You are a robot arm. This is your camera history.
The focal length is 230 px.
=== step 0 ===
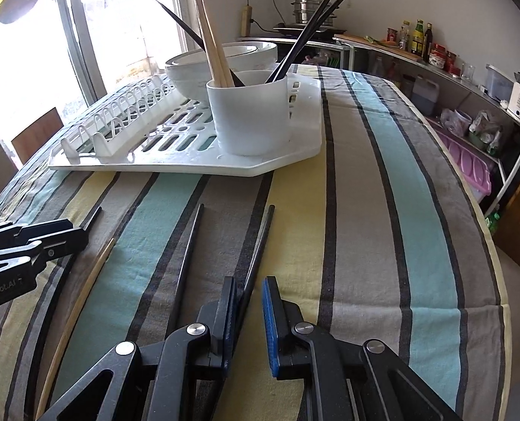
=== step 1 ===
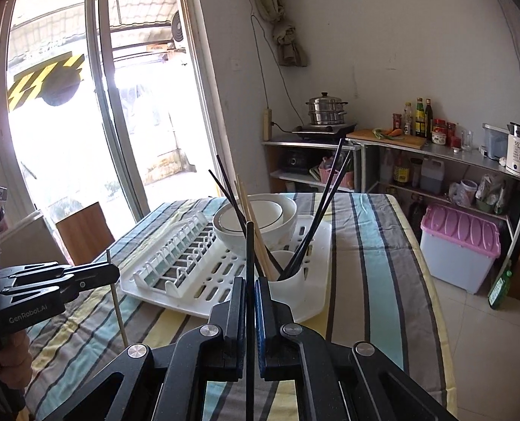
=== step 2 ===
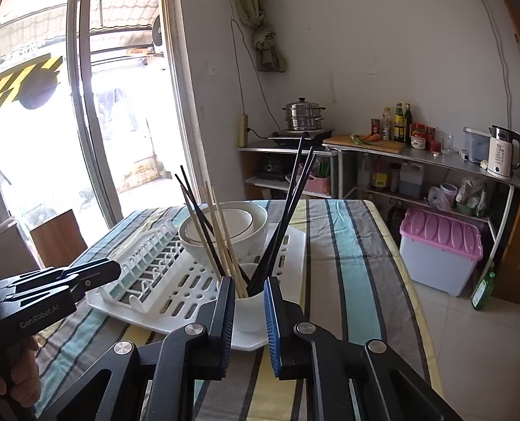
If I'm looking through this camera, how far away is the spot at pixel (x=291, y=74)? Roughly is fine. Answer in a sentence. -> Measured from the camera, the spot at pixel (x=291, y=74) is 1611 mm away.
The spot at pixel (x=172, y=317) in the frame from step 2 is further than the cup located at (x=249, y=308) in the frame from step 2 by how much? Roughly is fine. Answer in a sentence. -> The depth offset of the spot at pixel (x=172, y=317) in the frame from step 2 relative to the cup located at (x=249, y=308) in the frame from step 2 is 50 mm.
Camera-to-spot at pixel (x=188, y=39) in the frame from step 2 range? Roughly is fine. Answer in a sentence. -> From where the picture was taken, the spot at pixel (x=188, y=39) in the frame from step 2 is about 1141 mm away.
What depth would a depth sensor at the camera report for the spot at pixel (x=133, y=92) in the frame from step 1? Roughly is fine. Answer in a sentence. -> The spot at pixel (x=133, y=92) in the frame from step 1 lies at roughly 2356 mm from the camera.
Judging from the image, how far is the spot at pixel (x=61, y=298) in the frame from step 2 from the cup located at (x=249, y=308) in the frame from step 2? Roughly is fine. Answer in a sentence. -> Taking depth into account, the spot at pixel (x=61, y=298) in the frame from step 2 and the cup located at (x=249, y=308) in the frame from step 2 are 193 mm apart.
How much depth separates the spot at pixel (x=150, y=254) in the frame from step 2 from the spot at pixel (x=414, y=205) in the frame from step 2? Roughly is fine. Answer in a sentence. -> The spot at pixel (x=414, y=205) in the frame from step 2 is more remote from the camera than the spot at pixel (x=150, y=254) in the frame from step 2 by 864 mm.
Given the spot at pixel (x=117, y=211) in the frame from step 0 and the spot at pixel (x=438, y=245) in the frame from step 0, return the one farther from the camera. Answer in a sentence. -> Of the spot at pixel (x=117, y=211) in the frame from step 0 and the spot at pixel (x=438, y=245) in the frame from step 0, the one sitting further away is the spot at pixel (x=117, y=211) in the frame from step 0.
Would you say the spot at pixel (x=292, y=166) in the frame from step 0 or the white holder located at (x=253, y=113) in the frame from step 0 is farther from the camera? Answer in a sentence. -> Between the spot at pixel (x=292, y=166) in the frame from step 0 and the white holder located at (x=253, y=113) in the frame from step 0, the one lying at greater depth is the spot at pixel (x=292, y=166) in the frame from step 0.
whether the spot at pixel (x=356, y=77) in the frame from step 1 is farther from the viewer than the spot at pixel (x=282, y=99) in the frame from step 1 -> no
